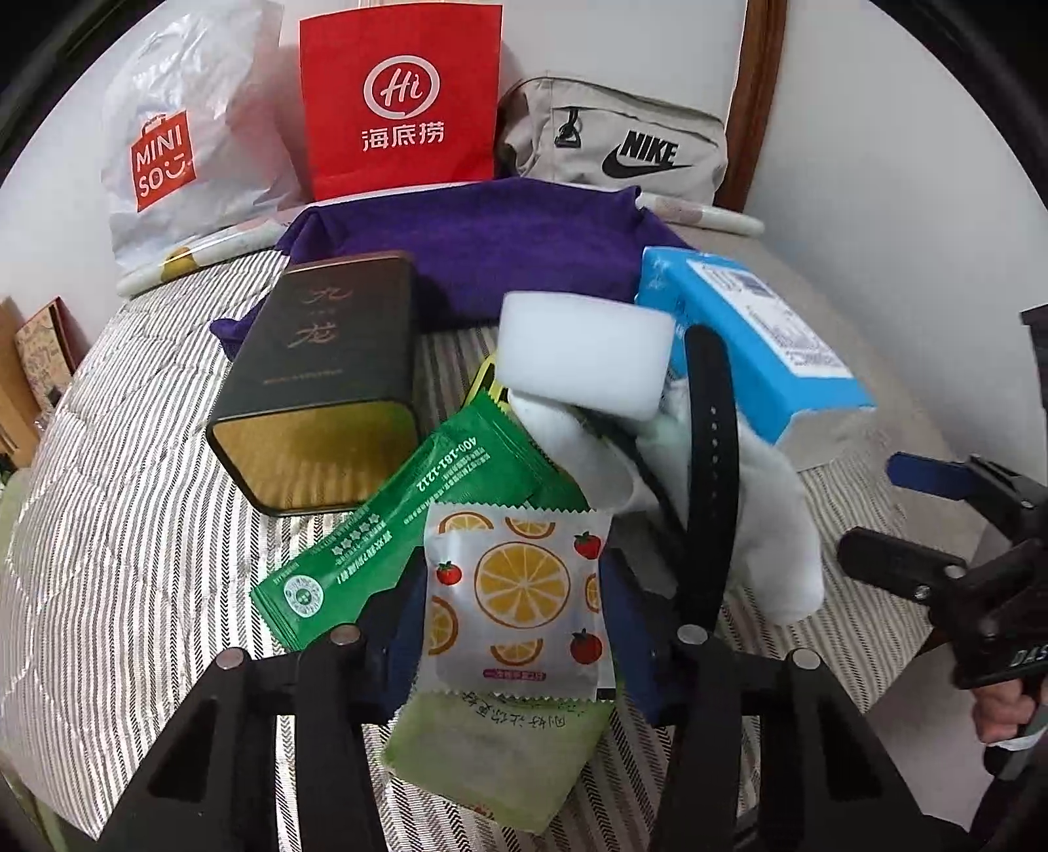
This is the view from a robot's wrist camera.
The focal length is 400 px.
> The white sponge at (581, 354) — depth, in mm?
Maybe 107 mm.
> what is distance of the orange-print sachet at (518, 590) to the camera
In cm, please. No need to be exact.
11 cm.
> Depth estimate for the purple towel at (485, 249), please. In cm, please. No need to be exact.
It's 32 cm away.
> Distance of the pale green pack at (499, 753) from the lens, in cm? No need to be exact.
Close to 9 cm.
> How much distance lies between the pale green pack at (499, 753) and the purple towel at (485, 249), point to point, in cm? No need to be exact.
Close to 35 cm.
